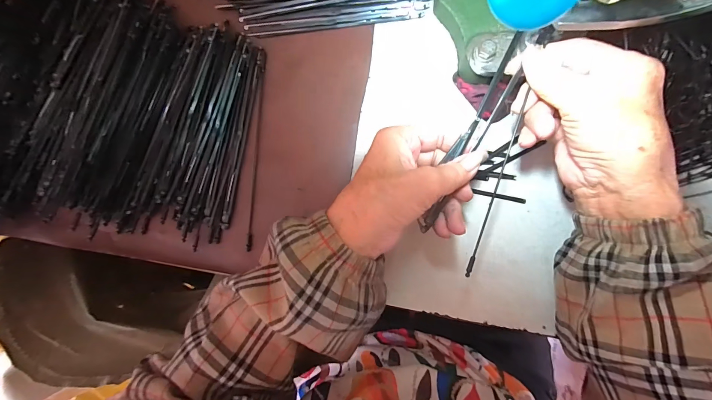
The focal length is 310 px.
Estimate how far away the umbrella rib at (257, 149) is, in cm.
31.0
